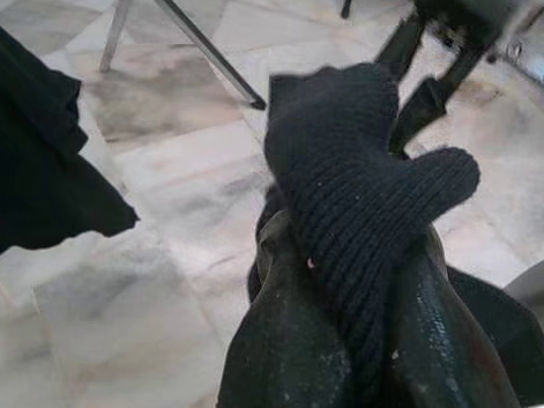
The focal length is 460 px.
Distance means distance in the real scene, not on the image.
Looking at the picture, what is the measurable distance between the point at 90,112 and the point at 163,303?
1.576 ft

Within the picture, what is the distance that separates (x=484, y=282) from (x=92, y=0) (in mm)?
1312

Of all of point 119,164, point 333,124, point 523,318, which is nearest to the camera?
point 333,124

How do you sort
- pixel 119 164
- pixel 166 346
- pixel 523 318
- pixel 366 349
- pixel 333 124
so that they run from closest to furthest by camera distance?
pixel 366 349
pixel 333 124
pixel 523 318
pixel 166 346
pixel 119 164

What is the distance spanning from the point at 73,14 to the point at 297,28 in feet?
1.849

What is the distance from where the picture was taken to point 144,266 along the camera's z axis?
35.17 inches

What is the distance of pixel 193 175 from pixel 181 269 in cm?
21.0

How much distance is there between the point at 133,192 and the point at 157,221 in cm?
8.6

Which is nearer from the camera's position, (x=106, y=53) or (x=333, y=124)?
(x=333, y=124)

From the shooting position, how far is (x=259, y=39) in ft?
3.835

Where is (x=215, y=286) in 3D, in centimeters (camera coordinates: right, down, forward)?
(-10.6, 15.6, 87.7)

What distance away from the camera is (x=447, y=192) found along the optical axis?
6.9 centimetres

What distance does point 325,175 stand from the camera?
2.75 inches

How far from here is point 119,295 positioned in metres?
0.868

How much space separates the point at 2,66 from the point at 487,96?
0.986 m

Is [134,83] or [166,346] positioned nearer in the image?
[166,346]

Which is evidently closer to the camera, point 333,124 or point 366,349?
point 366,349

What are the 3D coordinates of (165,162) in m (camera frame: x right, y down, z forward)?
(-0.225, -0.087, 1.001)

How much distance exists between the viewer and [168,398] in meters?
0.784

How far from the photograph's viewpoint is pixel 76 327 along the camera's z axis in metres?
0.843

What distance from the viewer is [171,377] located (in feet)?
2.625

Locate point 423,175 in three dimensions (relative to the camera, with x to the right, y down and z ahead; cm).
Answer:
(2.3, -0.4, 6.9)

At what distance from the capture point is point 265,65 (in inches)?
44.55
